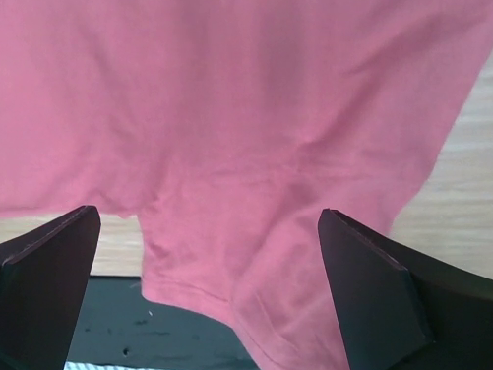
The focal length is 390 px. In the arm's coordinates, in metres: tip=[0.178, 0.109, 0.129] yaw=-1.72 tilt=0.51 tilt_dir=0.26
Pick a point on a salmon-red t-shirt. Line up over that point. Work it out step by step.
Salmon-red t-shirt: pixel (218, 87)
Spot straight below the gripper: (248, 127)
Error right in the image ≈ -0.019 m
Error up in the image ≈ 0.026 m
Image right, in the arm's axes = (cos(yaw), sin(yaw)) = (cos(-1.72), sin(-1.72)) = (-0.149, -0.989)
Image up, in the arm's axes = (-sin(yaw), cos(yaw)) = (0.989, -0.149)
Move = error right × image right + error up × image up = -0.019 × (-0.149, -0.989) + 0.026 × (0.989, -0.149) = (0.029, 0.015) m
Goal = tip + move = (0.178, 0.109) + (0.029, 0.015) = (0.207, 0.124) m
Length of the move = √(0.029² + 0.015²) = 0.033 m
Lined up before moving (within 0.02 m)? 0.033 ≥ 0.02, so no
